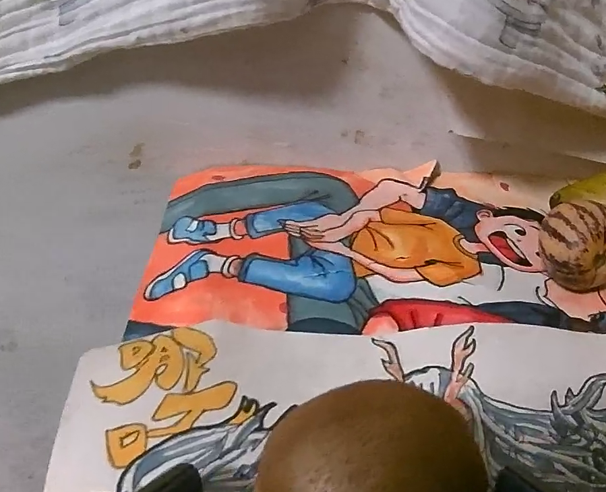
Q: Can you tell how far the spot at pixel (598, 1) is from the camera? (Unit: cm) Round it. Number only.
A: 23
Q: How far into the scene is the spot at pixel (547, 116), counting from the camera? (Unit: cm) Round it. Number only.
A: 29
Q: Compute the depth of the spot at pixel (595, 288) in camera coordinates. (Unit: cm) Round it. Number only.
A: 25
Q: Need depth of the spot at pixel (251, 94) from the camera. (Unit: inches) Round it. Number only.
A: 12
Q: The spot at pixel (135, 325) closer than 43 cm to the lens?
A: yes
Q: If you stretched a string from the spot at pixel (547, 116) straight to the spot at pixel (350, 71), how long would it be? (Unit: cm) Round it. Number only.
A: 13
